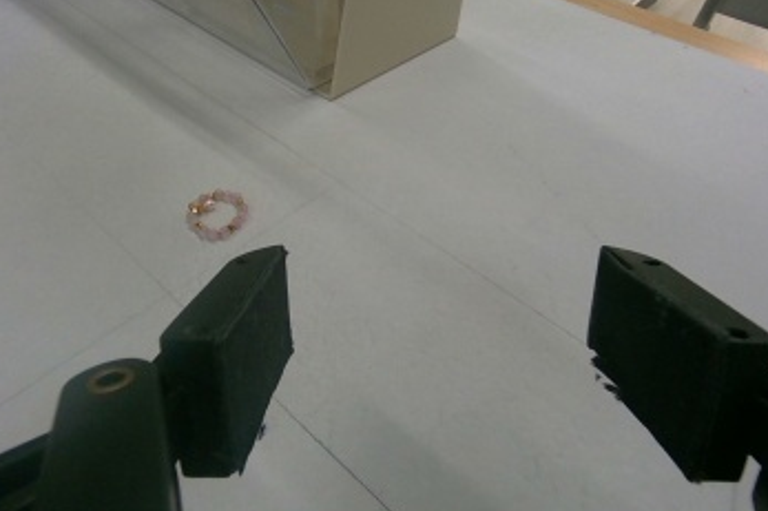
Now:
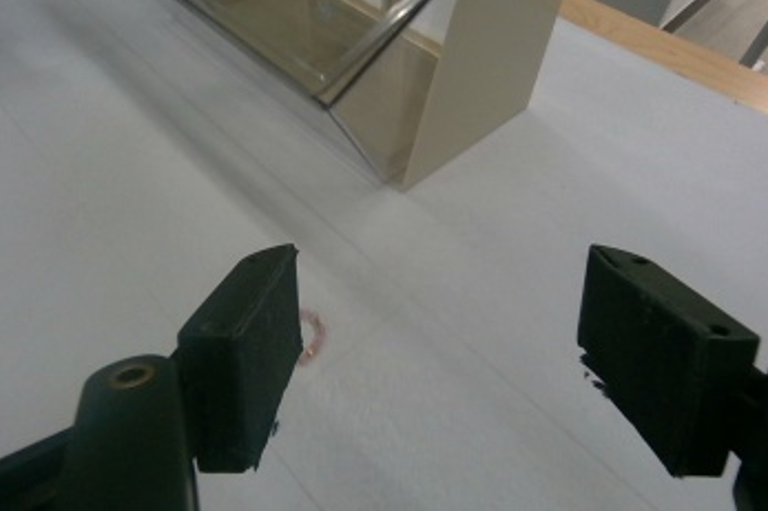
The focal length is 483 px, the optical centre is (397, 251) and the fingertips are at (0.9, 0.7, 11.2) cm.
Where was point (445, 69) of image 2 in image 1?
out of view
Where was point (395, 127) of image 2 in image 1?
[318, 46]
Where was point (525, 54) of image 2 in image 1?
out of view
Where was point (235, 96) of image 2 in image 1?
[163, 28]
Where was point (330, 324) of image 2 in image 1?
[254, 203]
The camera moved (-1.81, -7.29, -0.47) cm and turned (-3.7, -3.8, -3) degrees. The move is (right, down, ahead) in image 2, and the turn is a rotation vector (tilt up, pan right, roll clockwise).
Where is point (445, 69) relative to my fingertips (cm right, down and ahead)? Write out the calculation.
Same point in image 1: out of view, so can't triangulate
Depth ≈ 23.6 cm
Right of the camera = (x − centre x) × depth / focal length = (445 − 397) × 23.6 / 483 = 2.3 cm
Down from the camera = (y − centre y) × depth / focal length = (69 − 251) × 23.6 / 483 = -8.9 cm
Offset = (right, down, depth) − fingertips = (2.3, -8.9, 23.6) − (0.9, 0.7, 11.2) = (1.4, -9.6, 12.4) cm
If I closed now, would that point be between the fingertips? no
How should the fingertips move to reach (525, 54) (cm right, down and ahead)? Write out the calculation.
Same point in image 1: out of view, so can't triangulate
Depth ≈ 28.7 cm
Right of the camera = (x − centre x) × depth / focal length = (525 − 397) × 28.7 / 483 = 7.6 cm
Down from the camera = (y − centre y) × depth / focal length = (54 − 251) × 28.7 / 483 = -11.7 cm
Offset = (right, down, depth) − fingertips = (7.6, -11.7, 28.7) − (0.9, 0.7, 11.2) = (6.7, -12.4, 17.5) cm
If I closed now, would that point be between the fingertips? no
